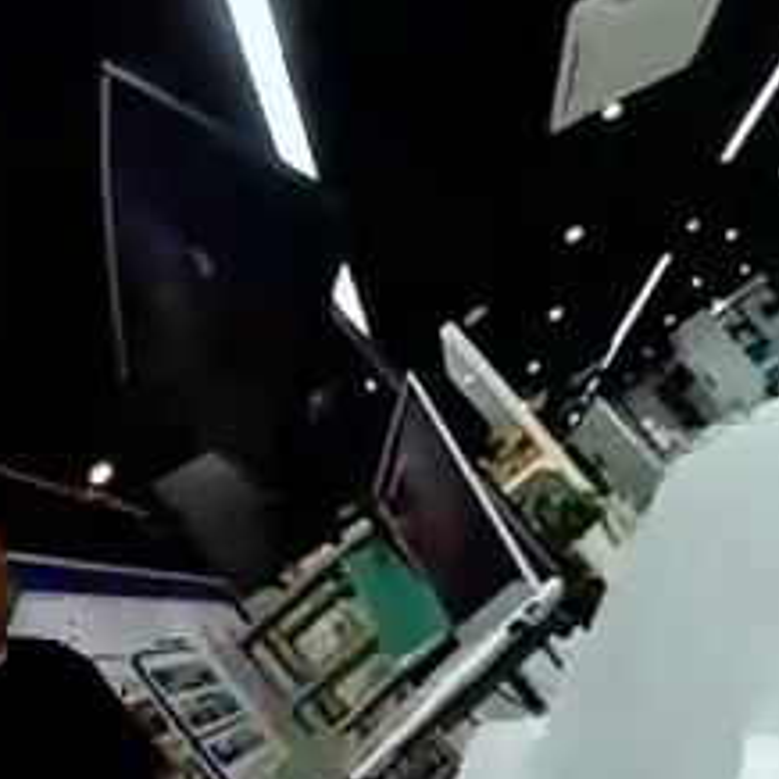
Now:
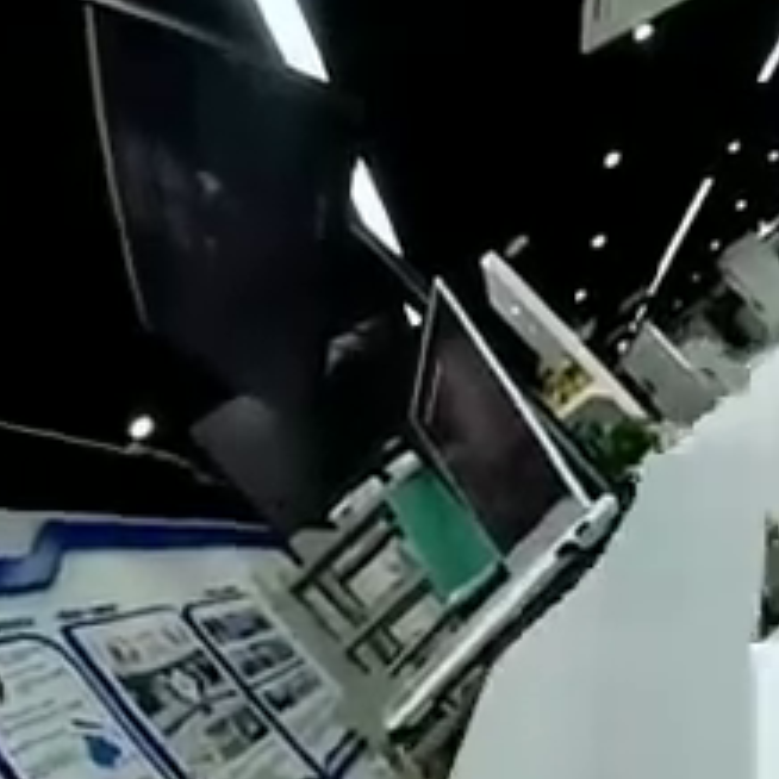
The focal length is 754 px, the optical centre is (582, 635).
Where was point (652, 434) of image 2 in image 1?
[598, 508]
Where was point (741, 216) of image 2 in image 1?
[696, 293]
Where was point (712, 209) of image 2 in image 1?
[669, 284]
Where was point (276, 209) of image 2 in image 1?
[255, 281]
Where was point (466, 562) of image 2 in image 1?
[415, 629]
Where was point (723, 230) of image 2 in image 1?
[678, 306]
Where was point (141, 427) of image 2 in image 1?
[100, 474]
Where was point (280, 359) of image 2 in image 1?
[248, 422]
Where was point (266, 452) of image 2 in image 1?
[226, 510]
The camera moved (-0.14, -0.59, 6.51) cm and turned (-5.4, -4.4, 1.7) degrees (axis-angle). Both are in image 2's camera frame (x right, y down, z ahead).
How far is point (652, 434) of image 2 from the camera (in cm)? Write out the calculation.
Match in image 1: (598, 508)
Lens distortion: small
With the camera's turn undone = (598, 508) rotated by (5.4, 4.4, -1.7) degrees = (652, 431)
Shift in y = 431 - 434 = -3 px, too small to triangulate
Depth ~ 311.6 cm
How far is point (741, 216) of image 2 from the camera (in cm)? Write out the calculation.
Match in image 1: (696, 293)
Lens distortion: too large to triangulate
Depth ~ 462.0 cm
